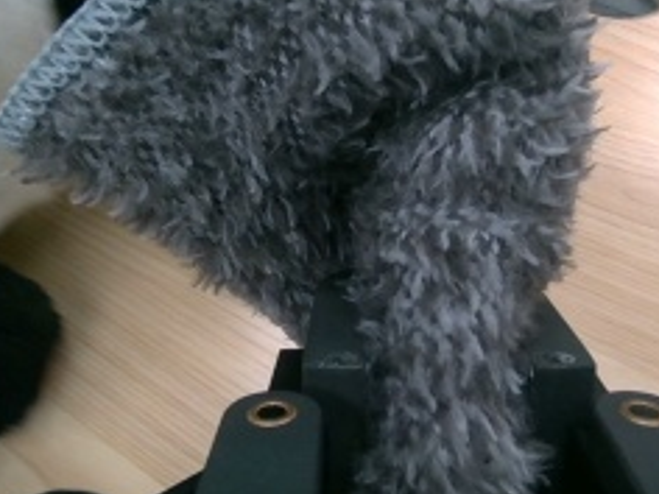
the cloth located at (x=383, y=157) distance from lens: 3.5 in.
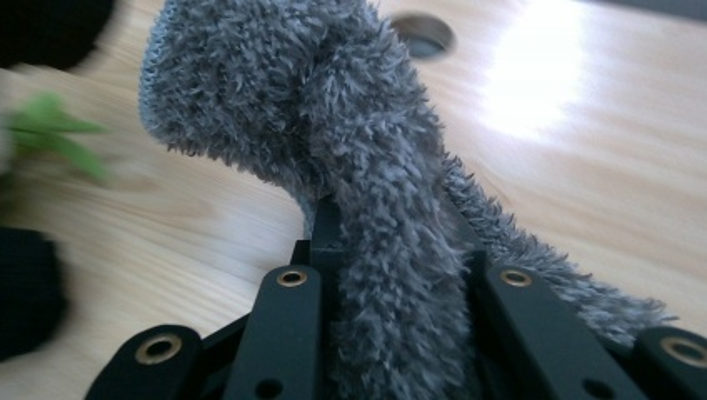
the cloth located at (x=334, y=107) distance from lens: 3.3 in.
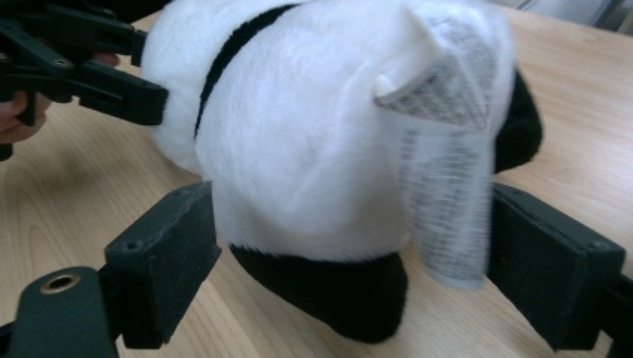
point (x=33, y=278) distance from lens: 8.3 in.
